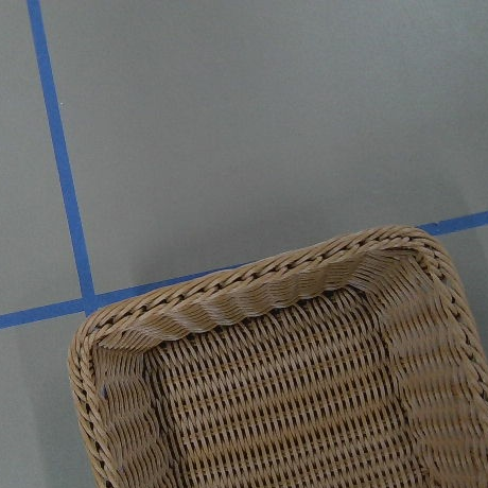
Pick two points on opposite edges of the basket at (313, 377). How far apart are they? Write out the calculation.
Actual span ≈ 24.5 cm
Edges: (93, 468), (484, 358)
Span in the image = sqrt((484 - 93)^2 + (468 - 358)^2) = 406 px
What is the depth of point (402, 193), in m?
0.378
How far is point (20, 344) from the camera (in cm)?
37.8
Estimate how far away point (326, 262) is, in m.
0.307
